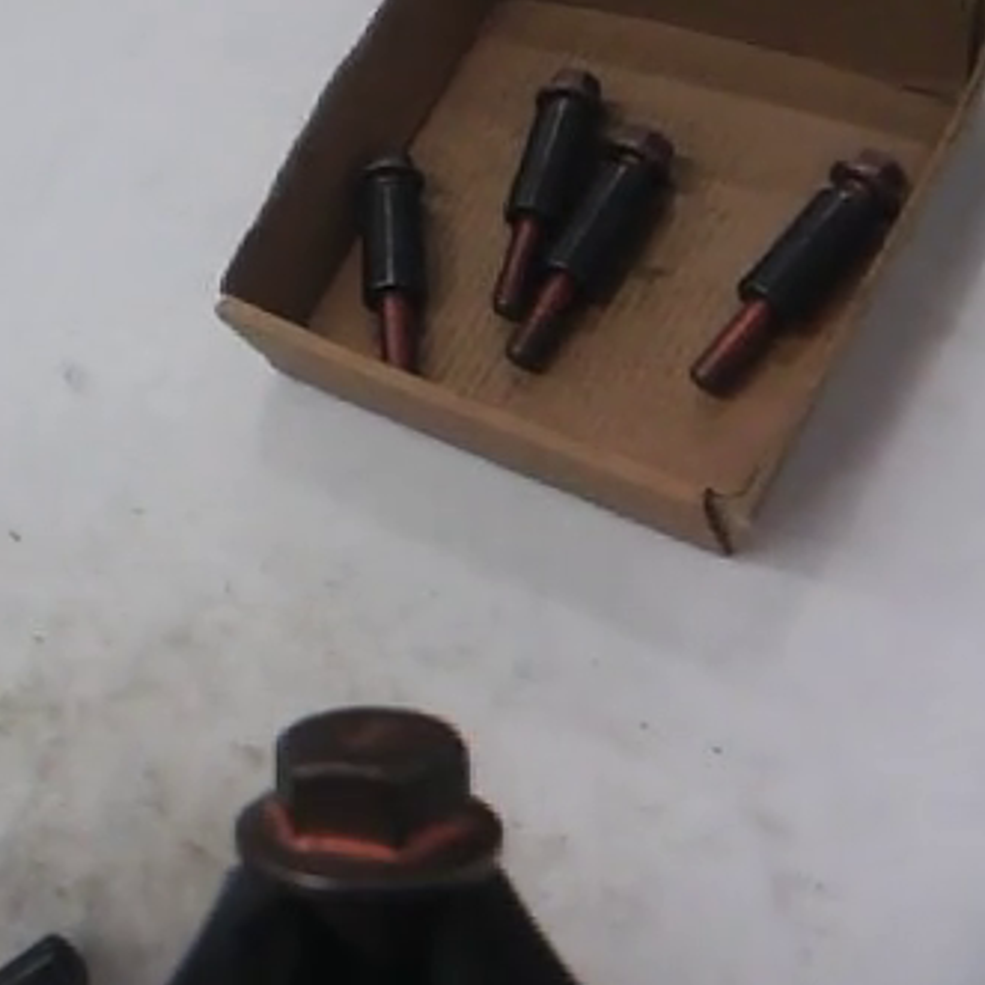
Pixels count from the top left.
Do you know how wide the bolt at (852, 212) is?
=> Maybe 1.9 cm.
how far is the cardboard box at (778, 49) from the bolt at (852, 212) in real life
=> The distance is about 6.8 cm.
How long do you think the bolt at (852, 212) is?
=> Around 7.5 cm long.
